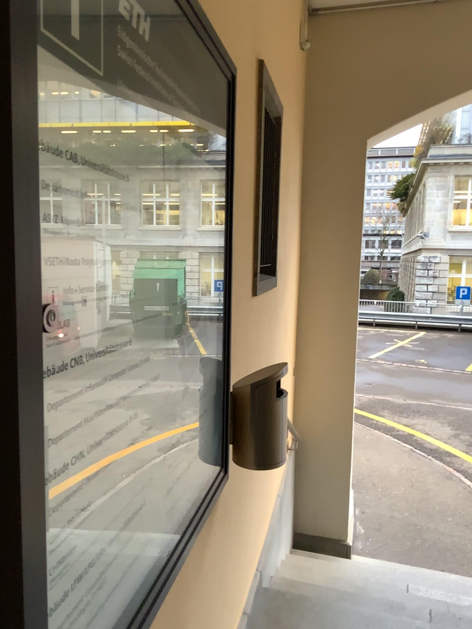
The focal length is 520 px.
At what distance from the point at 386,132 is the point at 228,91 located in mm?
2899

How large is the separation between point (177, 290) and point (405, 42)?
3490 millimetres

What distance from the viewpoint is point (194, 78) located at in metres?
1.15

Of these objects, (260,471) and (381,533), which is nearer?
(260,471)

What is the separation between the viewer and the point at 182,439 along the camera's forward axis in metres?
1.13

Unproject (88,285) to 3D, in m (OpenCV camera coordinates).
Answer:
(-0.19, -0.03, 0.69)

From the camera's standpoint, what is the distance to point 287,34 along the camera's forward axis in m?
2.78

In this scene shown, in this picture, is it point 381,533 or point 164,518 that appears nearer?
point 164,518

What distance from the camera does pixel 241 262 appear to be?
6.12ft

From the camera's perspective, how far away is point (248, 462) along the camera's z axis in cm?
165

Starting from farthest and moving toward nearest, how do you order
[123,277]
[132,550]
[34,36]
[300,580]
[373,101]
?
[373,101] > [300,580] > [132,550] > [123,277] > [34,36]

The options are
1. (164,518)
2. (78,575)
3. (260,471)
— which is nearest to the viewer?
(78,575)

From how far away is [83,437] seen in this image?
69 centimetres

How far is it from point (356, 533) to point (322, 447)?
3.66 feet

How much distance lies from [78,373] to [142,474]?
0.31 meters

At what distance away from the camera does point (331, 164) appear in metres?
3.93

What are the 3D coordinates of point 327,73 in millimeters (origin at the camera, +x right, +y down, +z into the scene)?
(684, -1741, 3867)

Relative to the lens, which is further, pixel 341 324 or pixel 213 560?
pixel 341 324

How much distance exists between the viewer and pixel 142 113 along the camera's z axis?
874mm

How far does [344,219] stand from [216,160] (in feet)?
9.30

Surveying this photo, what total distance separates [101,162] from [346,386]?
3599mm

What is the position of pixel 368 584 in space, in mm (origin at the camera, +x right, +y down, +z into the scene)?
(730, 1514, 2838)

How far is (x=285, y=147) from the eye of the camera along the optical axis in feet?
8.72
